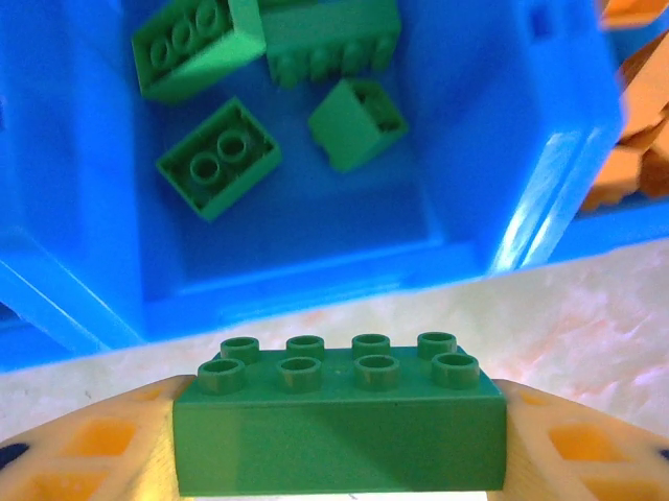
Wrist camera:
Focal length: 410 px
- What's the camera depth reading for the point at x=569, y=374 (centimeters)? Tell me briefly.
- Approximately 21.1 cm.
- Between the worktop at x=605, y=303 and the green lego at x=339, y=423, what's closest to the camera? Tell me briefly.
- Looks like the green lego.
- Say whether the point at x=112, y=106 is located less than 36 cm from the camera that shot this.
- yes
